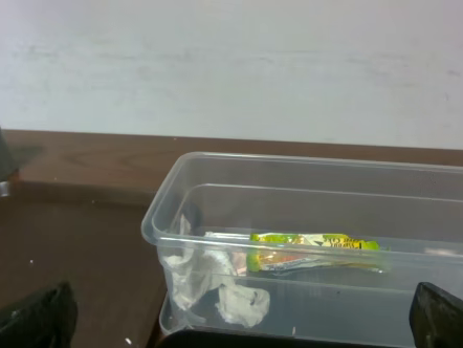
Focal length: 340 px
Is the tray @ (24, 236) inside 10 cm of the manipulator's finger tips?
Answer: no
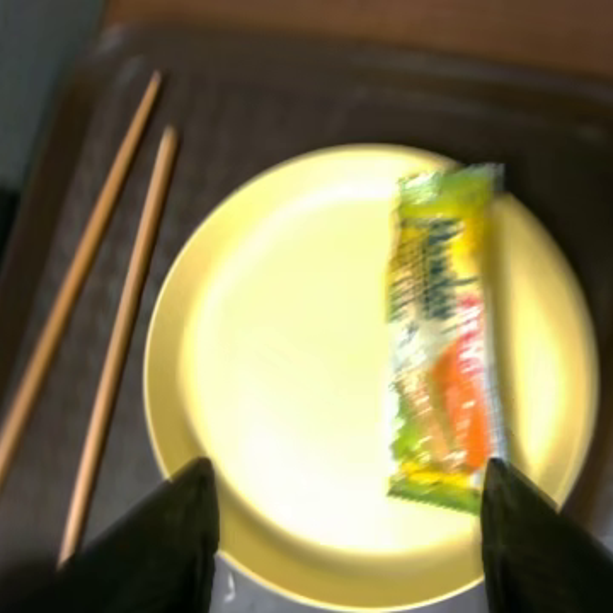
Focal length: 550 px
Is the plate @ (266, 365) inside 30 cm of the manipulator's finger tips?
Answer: yes
